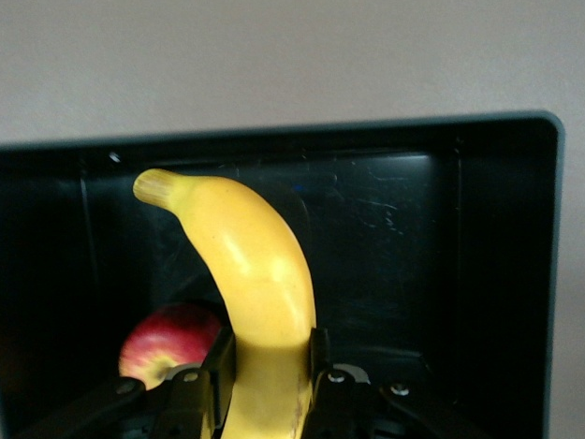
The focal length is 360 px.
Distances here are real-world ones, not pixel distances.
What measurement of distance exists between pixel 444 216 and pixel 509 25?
0.15 m

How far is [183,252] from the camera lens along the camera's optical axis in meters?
0.30

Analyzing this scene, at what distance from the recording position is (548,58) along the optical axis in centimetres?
26.9

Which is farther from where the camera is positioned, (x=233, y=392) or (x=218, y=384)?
(x=233, y=392)

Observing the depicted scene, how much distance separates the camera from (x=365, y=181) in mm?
283

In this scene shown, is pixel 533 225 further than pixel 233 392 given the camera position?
Yes

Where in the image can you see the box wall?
(560, 277)

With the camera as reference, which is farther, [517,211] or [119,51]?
[119,51]

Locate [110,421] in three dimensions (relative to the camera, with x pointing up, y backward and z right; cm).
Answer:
(-5.5, -9.8, -5.0)

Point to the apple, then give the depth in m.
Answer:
(167, 342), 0.245 m

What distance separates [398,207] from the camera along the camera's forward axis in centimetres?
28.5

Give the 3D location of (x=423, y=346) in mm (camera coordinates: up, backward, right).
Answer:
(-106, -297, 109)

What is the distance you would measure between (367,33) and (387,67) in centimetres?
3.0

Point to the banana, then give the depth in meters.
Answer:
[255, 267], 0.146 meters

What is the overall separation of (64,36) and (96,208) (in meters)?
0.14

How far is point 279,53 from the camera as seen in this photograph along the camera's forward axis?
0.908ft

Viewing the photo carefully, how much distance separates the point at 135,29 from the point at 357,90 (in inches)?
6.94

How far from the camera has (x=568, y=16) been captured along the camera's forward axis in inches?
10.43

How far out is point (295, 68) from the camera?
0.28m

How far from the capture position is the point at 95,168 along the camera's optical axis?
28.8 centimetres
